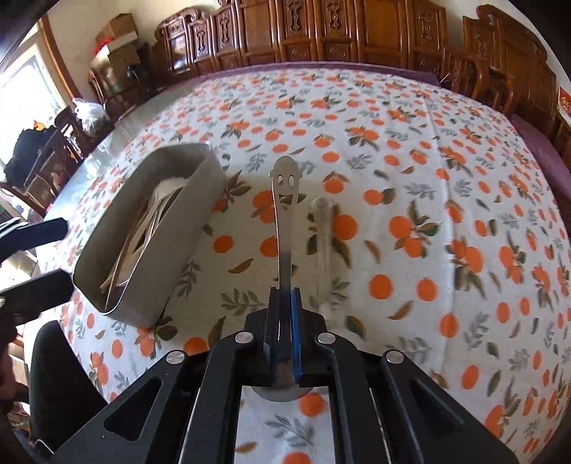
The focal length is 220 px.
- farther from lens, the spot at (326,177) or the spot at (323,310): the spot at (326,177)
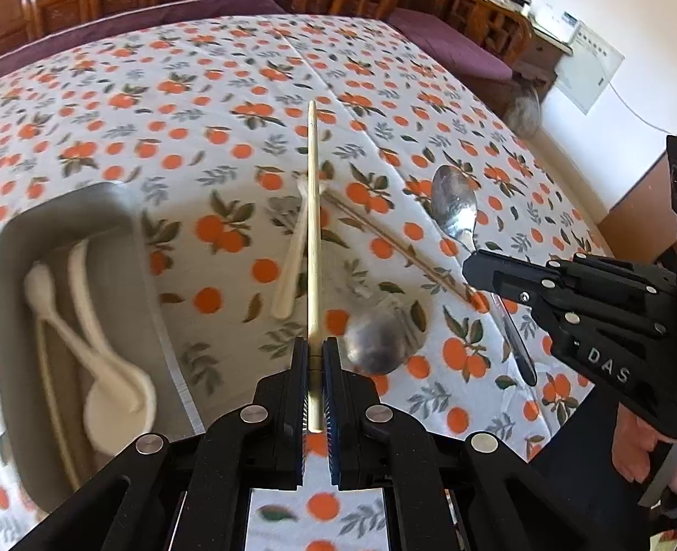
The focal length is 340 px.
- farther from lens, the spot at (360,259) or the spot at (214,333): the spot at (360,259)
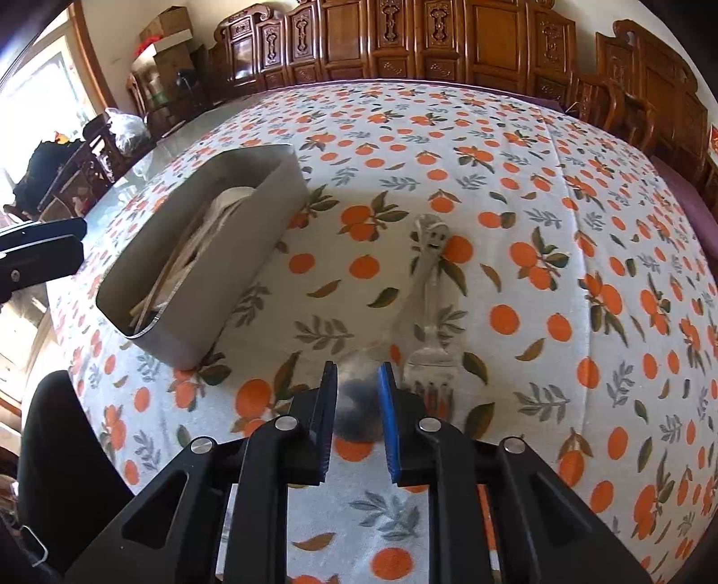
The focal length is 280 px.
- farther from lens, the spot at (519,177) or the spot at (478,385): the spot at (519,177)
